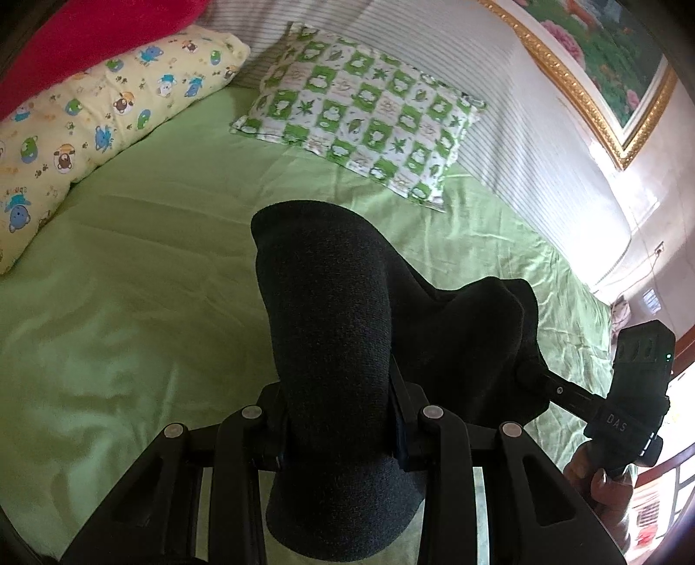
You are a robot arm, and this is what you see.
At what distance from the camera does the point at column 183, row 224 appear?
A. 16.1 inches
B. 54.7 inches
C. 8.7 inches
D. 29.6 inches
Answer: C
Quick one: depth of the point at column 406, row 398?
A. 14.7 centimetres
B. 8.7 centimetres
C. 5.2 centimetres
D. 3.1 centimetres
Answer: B
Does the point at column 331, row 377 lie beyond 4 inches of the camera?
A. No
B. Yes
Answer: A
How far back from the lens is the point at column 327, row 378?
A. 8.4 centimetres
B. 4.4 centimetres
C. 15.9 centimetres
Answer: A
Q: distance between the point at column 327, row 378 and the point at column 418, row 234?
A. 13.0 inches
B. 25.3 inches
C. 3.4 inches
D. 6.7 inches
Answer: A
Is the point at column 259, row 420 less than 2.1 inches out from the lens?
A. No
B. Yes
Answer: A
